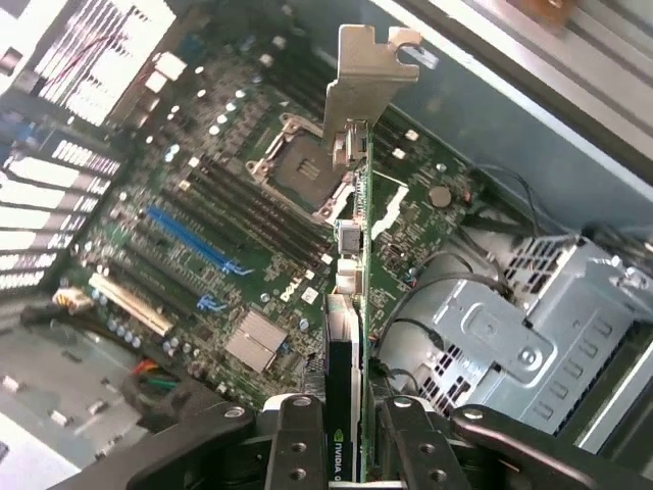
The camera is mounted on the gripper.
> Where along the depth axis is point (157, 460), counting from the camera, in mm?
78 millimeters
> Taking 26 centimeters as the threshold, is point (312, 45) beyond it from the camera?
Yes
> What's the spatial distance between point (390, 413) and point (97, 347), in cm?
34.0 centimeters
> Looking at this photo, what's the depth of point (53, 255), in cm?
36.4 centimeters
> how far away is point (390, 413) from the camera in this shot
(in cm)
10.0 centimeters
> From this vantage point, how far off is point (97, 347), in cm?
35.5 centimeters
